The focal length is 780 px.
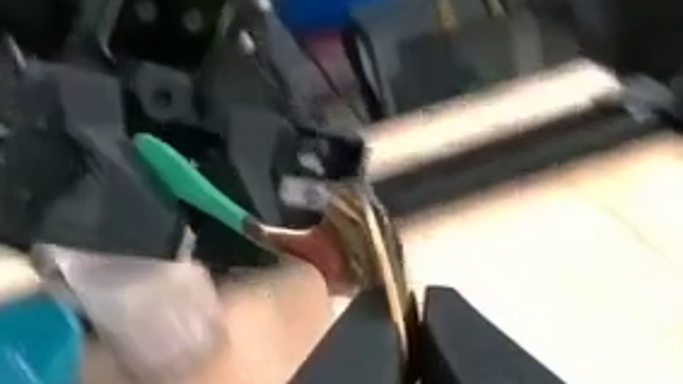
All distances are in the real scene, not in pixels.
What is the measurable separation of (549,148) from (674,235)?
6.12 inches

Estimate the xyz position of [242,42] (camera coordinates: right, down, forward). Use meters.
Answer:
(-0.038, -0.057, 0.294)

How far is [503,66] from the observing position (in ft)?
8.157

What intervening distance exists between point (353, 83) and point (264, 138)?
102.03 inches

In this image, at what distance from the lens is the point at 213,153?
27.9 centimetres

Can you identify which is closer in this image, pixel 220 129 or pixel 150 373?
pixel 220 129

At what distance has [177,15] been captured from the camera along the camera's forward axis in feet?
0.930

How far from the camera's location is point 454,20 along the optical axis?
93.15 inches

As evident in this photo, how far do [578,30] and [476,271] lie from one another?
2.007 m

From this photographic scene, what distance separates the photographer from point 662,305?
525 mm

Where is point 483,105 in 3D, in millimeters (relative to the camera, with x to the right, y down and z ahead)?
(154, -95, 846)

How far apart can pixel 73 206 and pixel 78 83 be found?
0.128ft

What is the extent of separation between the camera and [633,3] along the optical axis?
2431mm

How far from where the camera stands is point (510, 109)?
2.672ft

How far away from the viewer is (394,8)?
2280mm

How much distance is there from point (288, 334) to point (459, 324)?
0.513m

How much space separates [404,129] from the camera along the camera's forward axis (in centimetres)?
84.0

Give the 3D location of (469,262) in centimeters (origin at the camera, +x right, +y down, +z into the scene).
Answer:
(10.1, 5.5, 61.9)

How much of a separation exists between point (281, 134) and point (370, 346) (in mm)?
202
